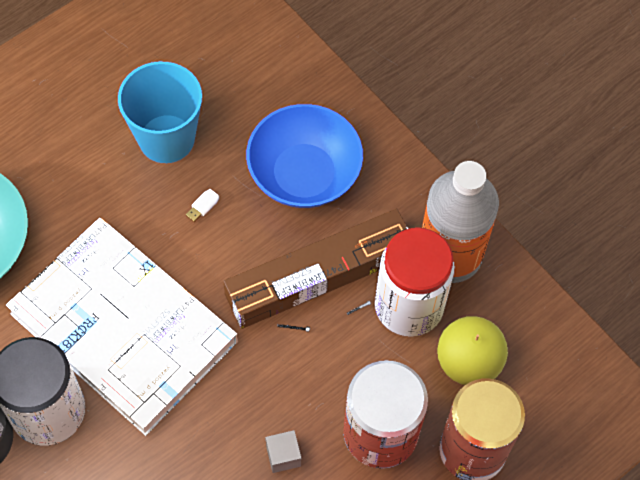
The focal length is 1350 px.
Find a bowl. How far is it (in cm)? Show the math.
Pixel: (304, 155)
Endpoints: (247, 156), (362, 156)
Size in pixels = 362 − 247 = 115 px
Physical size ≈ 12.2 cm
Depth = focal length × physical size ÷ size in pixels = 1350 × 12.2 ÷ 115 = 143.2 cm
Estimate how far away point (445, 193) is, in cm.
129.2
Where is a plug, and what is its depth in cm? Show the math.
Pixel: (202, 205)
Endpoints: (189, 218), (214, 193)
Size in pixels = √((214 − 189)² + (218 − 193)²) = 35 px
Physical size ≈ 3.8 cm
Depth = focal length × physical size ÷ size in pixels = 1350 × 3.8 ÷ 35 = 146.6 cm
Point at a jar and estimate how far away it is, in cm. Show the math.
Pixel: (414, 281)
Endpoints: (379, 273), (448, 290)
Size in pixels = √((448 − 379)² + (290 − 273)²) = 71 px
Physical size ≈ 6.9 cm
Depth = focal length × physical size ÷ size in pixels = 1350 × 6.9 ÷ 71 = 131.2 cm
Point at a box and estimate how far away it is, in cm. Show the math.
Pixel: (311, 270)
Endpoints: (309, 245), (329, 291)
Size in pixels = √((329 − 309)² + (291 − 245)²) = 50 px
Physical size ≈ 5.2 cm
Depth = focal length × physical size ÷ size in pixels = 1350 × 5.2 ÷ 50 = 140.4 cm
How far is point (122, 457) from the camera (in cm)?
132.1
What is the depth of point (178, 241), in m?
1.42
